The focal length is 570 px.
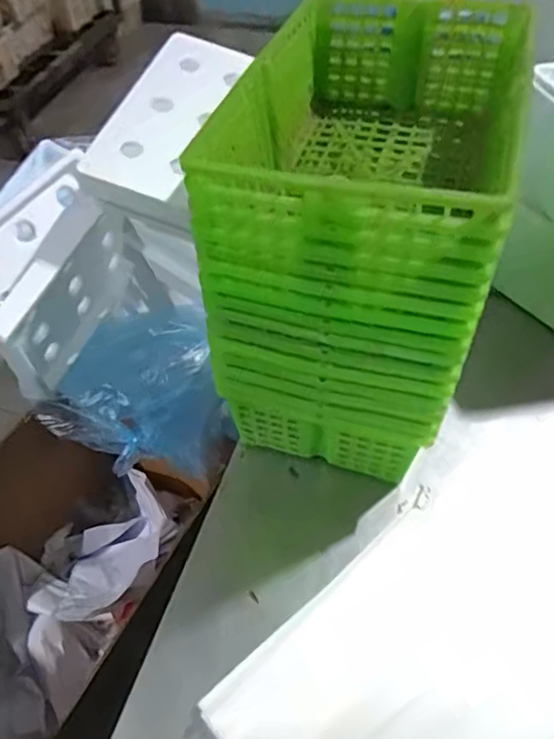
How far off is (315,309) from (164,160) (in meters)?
0.311

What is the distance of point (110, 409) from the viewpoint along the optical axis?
0.741 m

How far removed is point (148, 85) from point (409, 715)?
66.4cm

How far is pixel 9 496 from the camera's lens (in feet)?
3.676

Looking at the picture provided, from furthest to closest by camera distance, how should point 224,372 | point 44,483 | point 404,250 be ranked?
point 44,483, point 224,372, point 404,250

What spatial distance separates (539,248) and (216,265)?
475 millimetres

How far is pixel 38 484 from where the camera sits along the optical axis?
3.710 feet

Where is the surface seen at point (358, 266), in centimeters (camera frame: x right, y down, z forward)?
(5.5, -7.0, 38.9)

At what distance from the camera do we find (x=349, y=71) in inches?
23.58

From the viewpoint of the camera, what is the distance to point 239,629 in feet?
1.614

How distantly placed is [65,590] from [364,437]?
0.647m

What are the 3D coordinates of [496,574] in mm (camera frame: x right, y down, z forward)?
(213, 199, 549)

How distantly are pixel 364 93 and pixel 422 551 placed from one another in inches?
18.55

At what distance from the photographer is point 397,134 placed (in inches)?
22.53

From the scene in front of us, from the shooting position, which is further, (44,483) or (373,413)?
(44,483)

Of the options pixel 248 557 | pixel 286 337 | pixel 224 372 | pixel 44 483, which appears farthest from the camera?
pixel 44 483

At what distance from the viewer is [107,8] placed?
2351mm

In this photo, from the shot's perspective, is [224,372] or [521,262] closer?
[224,372]

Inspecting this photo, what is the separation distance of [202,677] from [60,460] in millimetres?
763

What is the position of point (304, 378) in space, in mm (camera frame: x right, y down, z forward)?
(23, 8, 484)

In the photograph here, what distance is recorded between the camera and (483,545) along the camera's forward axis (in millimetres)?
566

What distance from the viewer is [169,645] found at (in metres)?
0.493

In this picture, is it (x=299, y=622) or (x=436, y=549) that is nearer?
(x=299, y=622)
